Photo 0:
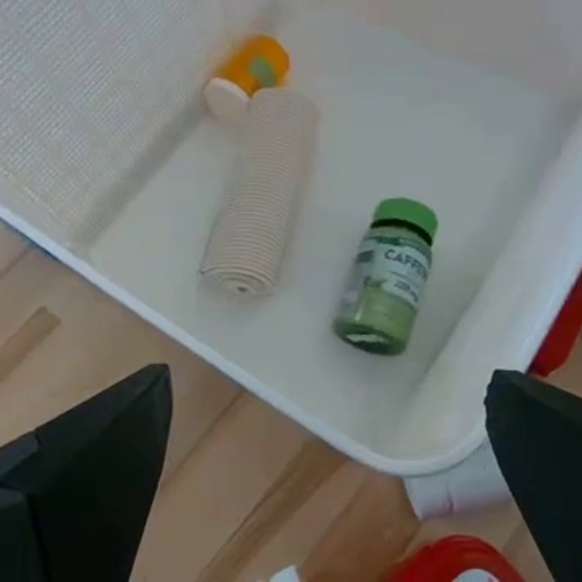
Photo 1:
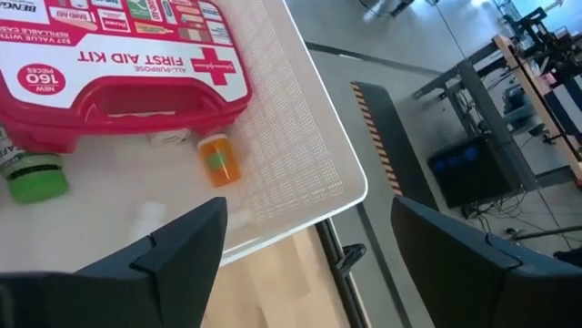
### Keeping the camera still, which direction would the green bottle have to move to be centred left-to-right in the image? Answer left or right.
right

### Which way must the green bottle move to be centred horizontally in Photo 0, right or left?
left

